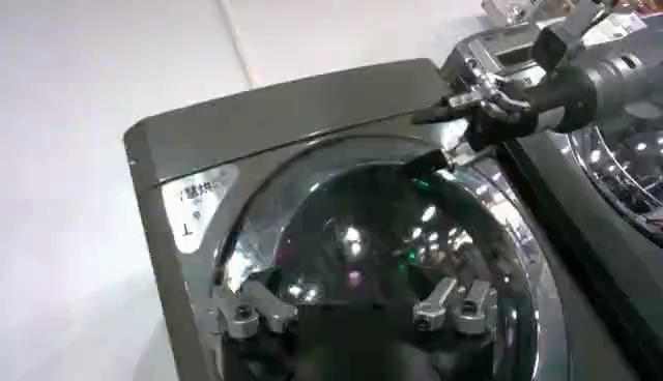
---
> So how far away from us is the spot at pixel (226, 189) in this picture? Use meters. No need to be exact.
0.53
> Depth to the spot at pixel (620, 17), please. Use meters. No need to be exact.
0.78
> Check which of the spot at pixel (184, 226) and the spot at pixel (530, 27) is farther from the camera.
spot at pixel (530, 27)
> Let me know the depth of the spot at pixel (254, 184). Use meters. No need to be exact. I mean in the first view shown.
0.54
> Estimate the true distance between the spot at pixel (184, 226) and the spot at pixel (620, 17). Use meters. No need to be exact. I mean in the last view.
1.03
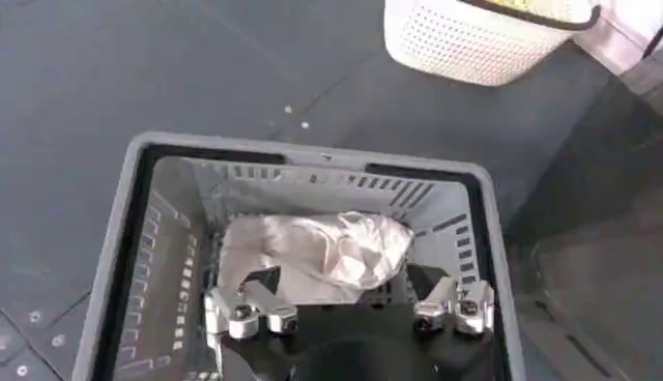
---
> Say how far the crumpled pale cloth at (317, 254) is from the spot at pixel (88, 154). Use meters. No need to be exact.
0.33
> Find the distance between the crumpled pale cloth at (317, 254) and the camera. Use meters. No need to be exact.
0.39
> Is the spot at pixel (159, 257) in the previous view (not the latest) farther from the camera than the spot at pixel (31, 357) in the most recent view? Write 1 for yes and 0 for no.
1
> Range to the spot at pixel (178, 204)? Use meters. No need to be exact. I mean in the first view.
0.51
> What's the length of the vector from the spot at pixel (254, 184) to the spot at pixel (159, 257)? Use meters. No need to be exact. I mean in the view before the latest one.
0.17
